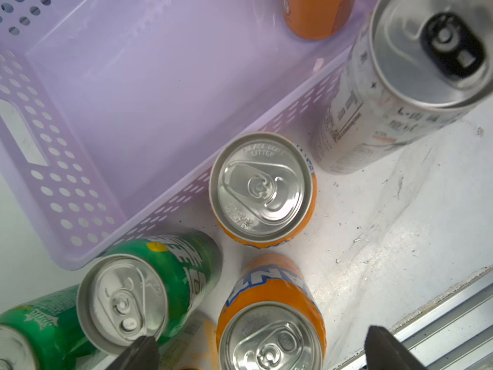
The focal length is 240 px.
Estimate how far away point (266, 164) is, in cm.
11.8
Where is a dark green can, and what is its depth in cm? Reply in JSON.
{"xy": [155, 275], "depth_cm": 12.9}
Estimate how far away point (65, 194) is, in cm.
19.6
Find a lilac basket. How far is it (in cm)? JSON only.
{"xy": [132, 85], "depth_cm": 23.9}
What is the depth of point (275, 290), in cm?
12.8
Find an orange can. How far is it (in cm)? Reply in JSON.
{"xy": [313, 18], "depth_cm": 19.6}
